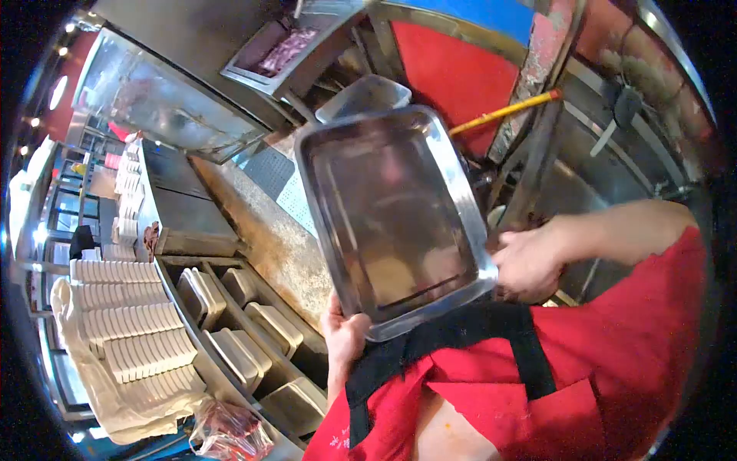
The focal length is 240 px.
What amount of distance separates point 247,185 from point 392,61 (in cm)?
140.9

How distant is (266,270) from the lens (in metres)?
1.500

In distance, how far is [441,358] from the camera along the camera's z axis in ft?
0.649

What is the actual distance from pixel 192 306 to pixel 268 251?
0.739m

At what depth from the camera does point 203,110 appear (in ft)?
3.340

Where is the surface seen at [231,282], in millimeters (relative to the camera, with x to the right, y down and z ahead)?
(-852, 341, 1262)

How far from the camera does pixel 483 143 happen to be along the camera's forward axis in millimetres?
971

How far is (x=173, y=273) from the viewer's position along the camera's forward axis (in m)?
0.855

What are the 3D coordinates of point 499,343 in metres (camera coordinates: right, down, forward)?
(0.118, 0.104, 0.171)

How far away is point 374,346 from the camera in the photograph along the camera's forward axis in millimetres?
296

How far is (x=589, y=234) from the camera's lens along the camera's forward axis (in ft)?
0.615

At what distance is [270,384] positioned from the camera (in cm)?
80.4

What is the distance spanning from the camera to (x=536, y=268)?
204 millimetres

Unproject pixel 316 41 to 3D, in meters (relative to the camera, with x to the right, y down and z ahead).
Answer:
(-0.199, -0.706, 0.673)
